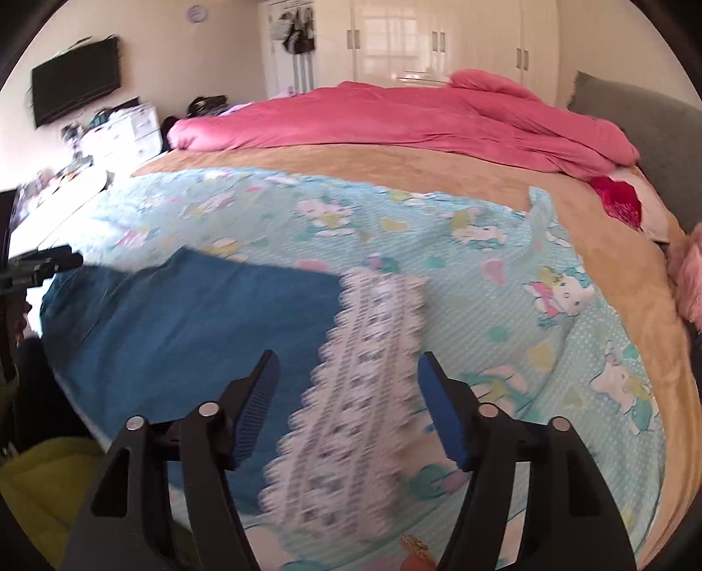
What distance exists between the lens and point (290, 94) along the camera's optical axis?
121.6cm

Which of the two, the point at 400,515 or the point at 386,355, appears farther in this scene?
the point at 386,355

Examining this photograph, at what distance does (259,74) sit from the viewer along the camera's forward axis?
98.45 inches

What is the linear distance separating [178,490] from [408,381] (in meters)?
0.182

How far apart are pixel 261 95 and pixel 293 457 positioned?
3.850 m

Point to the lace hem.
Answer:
[364, 374]

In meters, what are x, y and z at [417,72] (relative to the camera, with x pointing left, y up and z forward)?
(-0.643, 2.017, 1.852)

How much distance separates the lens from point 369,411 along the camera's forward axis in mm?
157

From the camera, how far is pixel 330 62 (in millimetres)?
1963

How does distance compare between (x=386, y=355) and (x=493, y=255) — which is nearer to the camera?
(x=386, y=355)

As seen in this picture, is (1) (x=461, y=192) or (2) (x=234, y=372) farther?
(1) (x=461, y=192)

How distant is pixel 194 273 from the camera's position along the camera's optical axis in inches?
10.46

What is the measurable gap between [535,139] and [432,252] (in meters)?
0.731

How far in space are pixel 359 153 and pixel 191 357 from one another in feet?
1.919

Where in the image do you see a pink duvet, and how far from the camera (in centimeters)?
[395,119], 64.2 centimeters

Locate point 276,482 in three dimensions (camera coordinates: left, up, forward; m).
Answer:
(0.042, -0.113, 0.123)

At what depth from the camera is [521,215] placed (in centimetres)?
34.6

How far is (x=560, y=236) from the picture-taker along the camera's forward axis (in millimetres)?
301

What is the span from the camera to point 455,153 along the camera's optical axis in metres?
0.635

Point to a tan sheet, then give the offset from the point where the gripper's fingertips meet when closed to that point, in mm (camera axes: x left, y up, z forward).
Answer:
(395, 167), offset (-97, 291, 390)
